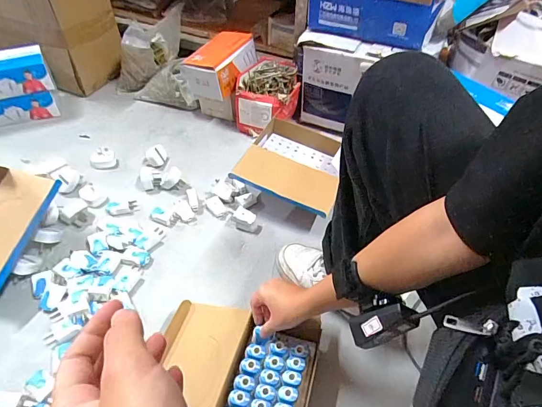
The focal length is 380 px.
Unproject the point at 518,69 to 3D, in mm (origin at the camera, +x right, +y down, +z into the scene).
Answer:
(488, -264, 721)

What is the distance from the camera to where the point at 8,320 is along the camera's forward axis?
0.64 meters

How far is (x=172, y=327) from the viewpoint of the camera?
1.918ft

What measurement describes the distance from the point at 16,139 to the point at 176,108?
1.240 feet

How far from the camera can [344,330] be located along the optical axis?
61.3cm

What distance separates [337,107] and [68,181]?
629 mm

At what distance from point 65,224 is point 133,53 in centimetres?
50.2

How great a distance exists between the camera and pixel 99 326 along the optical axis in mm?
211

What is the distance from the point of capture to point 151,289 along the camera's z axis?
0.68 metres

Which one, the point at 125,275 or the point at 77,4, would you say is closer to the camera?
the point at 125,275

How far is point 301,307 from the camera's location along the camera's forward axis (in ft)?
1.55

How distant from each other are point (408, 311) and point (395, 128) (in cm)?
18.2

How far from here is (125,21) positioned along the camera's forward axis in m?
1.13

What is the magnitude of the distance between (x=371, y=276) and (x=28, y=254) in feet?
2.04

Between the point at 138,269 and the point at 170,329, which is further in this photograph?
the point at 138,269

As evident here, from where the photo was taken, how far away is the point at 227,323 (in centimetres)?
58.9

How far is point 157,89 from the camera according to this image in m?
1.03

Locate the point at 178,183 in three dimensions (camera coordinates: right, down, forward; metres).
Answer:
(-0.200, -0.044, 0.836)

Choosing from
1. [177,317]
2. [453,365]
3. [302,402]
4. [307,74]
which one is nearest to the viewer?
[453,365]

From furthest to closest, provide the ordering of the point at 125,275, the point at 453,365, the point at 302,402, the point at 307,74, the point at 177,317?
the point at 307,74 → the point at 125,275 → the point at 177,317 → the point at 302,402 → the point at 453,365

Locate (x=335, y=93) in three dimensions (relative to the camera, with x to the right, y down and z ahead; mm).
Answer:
(156, -264, 900)

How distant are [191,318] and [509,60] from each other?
0.76m

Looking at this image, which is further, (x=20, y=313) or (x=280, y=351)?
(x=20, y=313)
